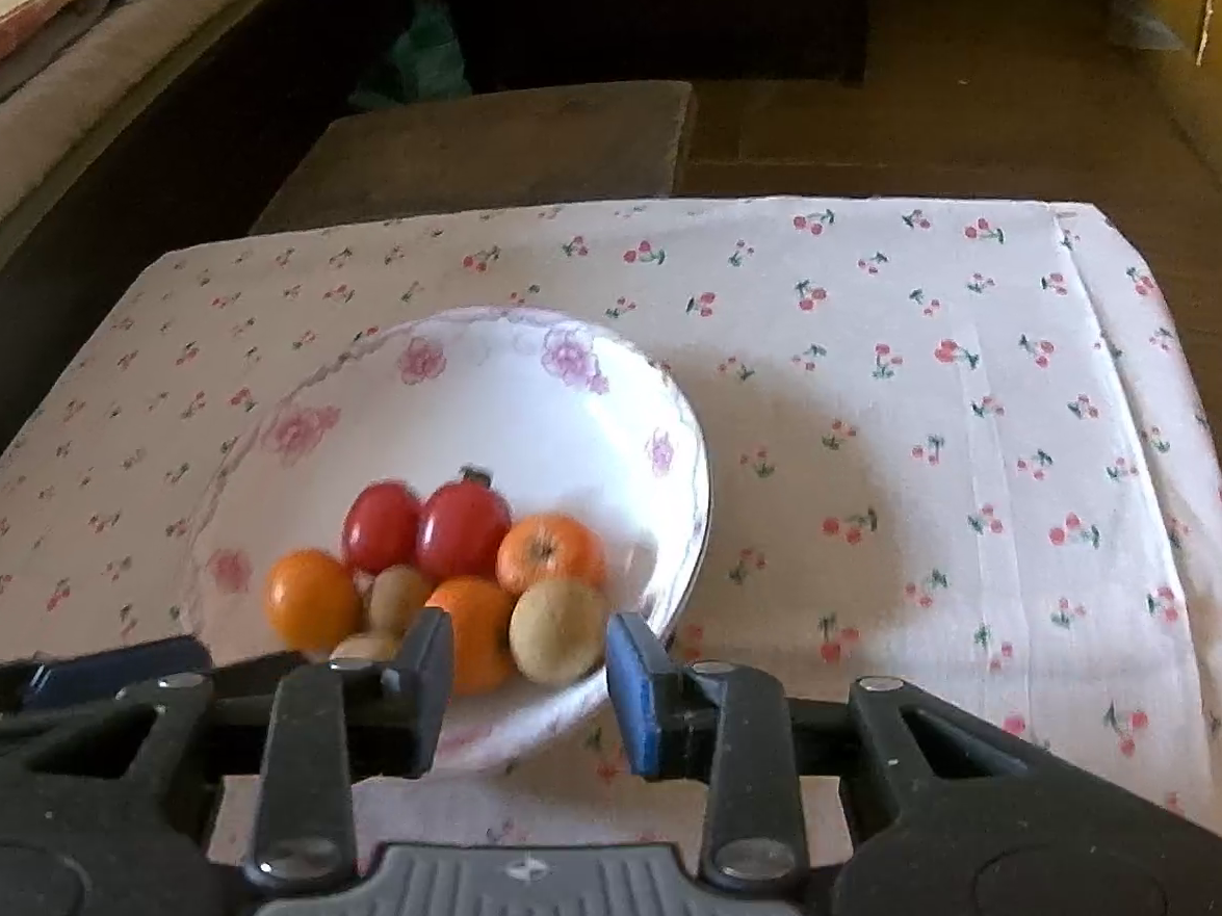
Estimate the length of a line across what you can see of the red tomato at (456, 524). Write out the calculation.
Actual size: about 2.8 cm
Endpoints: (422, 519), (507, 532)
Apparent size = sqrt((507 - 422)^2 + (532 - 519)^2) = 86 px
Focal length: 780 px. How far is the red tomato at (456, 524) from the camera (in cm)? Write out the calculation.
Distance from the camera = focal length * actual size / apparent size = 780 * 2.8 / 86 = 25.4 cm
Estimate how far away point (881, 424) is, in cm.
26.5
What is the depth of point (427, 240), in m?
0.401
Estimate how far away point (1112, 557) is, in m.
0.203
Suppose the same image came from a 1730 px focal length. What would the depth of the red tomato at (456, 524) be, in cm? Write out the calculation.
Distance from the camera = focal length * actual size / apparent size = 1730 * 2.8 / 86 = 56.3 cm
